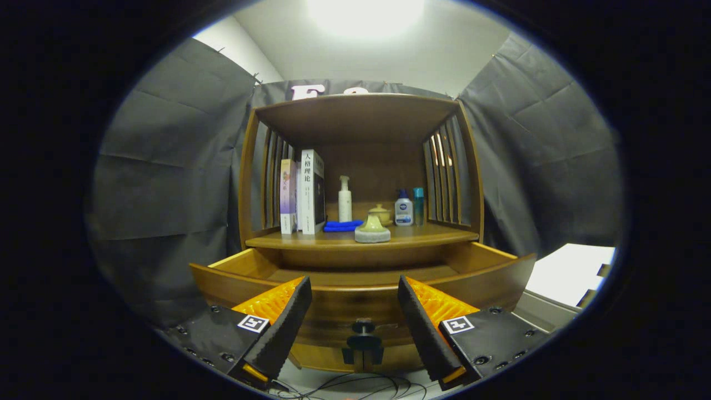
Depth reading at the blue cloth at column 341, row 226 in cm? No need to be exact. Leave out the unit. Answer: 53
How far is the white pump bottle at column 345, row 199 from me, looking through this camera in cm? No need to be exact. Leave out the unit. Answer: 59
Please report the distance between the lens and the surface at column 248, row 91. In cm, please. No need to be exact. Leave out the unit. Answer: 94
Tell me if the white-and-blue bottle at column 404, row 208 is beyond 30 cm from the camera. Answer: yes
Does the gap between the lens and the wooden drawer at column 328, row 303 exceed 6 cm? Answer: yes
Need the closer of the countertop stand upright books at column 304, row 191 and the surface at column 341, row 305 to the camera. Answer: surface at column 341, row 305
